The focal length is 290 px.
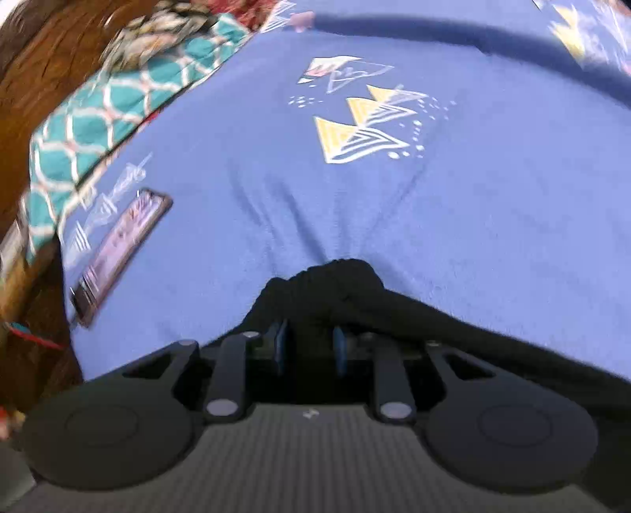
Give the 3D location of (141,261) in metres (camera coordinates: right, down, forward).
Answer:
(-0.154, 0.004, 0.239)

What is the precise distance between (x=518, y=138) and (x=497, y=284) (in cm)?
13.4

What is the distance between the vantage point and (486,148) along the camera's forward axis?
0.592ft

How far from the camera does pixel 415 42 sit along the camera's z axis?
0.306 meters

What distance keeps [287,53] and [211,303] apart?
419 mm

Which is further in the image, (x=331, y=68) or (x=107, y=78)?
(x=107, y=78)

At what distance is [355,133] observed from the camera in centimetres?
22.0

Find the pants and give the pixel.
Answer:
(335,284)

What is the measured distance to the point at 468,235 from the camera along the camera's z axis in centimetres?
15.3

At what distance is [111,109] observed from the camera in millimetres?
431

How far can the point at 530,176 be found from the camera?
0.158 meters

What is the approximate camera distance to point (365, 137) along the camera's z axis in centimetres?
21.5

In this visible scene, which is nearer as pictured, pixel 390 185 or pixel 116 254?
pixel 390 185

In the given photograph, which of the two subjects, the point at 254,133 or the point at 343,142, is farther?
the point at 254,133

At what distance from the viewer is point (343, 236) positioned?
0.176 m

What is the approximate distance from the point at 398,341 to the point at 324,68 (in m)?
0.343

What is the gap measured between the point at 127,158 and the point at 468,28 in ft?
1.837

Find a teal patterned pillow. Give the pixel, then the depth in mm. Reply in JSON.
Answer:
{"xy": [118, 103], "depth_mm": 437}

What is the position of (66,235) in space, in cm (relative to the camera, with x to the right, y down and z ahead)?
(-38.1, -3.4, 34.3)

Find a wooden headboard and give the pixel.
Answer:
[51,63]
